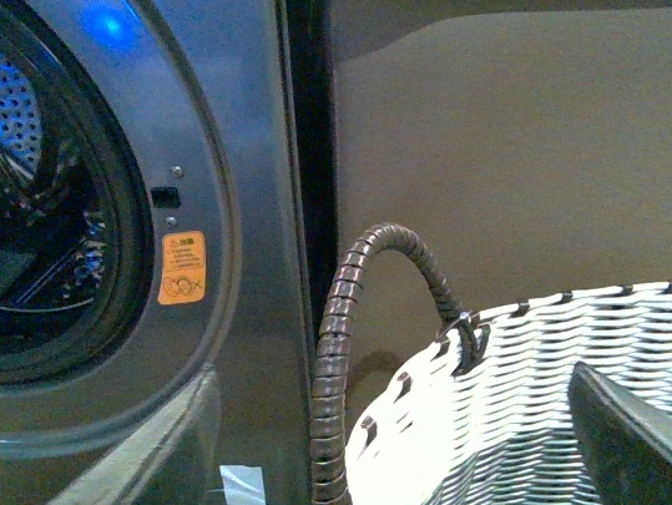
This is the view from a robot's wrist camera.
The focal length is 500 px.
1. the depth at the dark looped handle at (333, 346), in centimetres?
16.9
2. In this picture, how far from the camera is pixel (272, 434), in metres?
0.441
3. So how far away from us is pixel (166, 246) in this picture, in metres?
0.361
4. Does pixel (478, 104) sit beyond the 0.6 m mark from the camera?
No.
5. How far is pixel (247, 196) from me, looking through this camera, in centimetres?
33.6
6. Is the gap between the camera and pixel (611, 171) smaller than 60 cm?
Yes.
